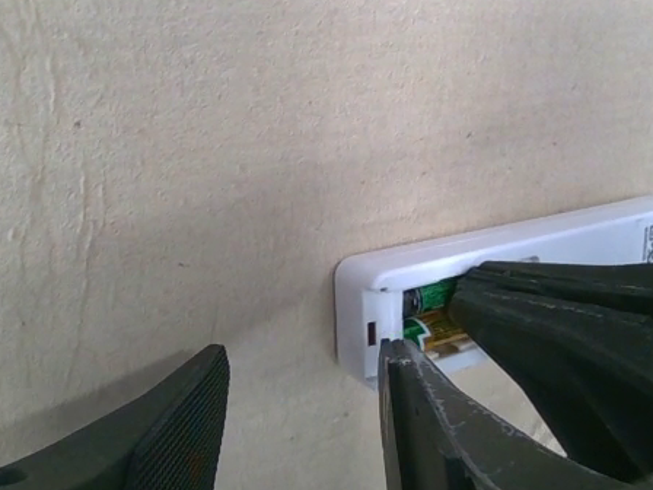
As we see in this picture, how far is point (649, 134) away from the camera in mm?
238

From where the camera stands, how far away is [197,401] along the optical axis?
11.5 cm

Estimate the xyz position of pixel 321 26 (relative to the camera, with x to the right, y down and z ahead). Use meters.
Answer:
(-0.001, -0.054, 0.156)

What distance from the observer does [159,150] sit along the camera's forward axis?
0.465 feet

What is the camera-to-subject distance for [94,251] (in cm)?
14.0

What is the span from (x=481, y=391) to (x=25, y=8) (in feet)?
0.591

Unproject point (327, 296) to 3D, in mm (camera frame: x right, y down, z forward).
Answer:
(0, 14, 176)

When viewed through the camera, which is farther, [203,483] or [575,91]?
[575,91]

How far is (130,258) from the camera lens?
144 millimetres

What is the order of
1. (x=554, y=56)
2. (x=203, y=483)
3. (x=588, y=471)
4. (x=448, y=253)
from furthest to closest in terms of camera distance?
(x=554, y=56)
(x=448, y=253)
(x=203, y=483)
(x=588, y=471)

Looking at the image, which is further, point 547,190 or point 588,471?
point 547,190

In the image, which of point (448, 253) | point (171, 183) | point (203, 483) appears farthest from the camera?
point (448, 253)

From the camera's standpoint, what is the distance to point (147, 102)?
138 mm

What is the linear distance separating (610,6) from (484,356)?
0.127m

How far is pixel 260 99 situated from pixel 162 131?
0.025 m

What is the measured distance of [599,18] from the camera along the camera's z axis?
0.208m

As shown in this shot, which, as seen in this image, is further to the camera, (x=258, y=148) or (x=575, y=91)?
(x=575, y=91)

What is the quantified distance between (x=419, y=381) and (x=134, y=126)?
0.266 ft

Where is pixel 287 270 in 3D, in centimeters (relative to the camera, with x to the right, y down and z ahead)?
(-1.0, 0.7, 16.7)

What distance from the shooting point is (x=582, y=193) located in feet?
0.736

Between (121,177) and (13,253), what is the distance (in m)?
0.027

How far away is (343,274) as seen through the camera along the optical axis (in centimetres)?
17.2
